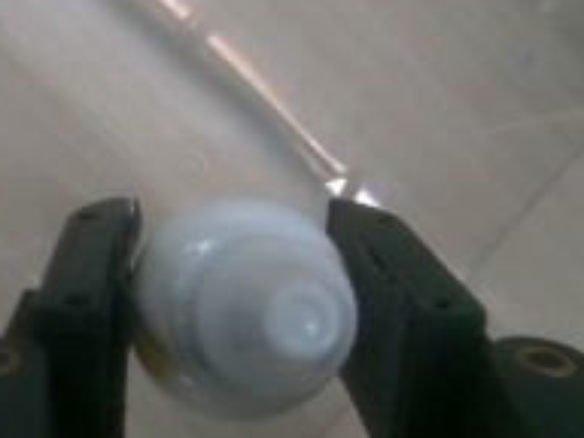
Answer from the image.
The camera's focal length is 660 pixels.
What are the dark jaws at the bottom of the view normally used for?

They are used for gripping and holding objects.

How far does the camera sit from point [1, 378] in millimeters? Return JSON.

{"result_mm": 63}

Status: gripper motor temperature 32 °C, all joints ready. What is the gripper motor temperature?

32 °C

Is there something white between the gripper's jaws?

Yes, there is a white object between the jaws.

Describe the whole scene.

Two dark gripper jaws are on either side of a rounded white object with a raised, nozzle-like top. Behind it is a pale, greyish surface with a shiny, clear strip running diagonally across it. The picture is slightly blurry.

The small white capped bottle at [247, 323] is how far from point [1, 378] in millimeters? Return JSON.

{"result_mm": 27}

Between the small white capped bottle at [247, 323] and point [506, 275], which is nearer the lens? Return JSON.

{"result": "small white capped bottle at [247, 323]"}

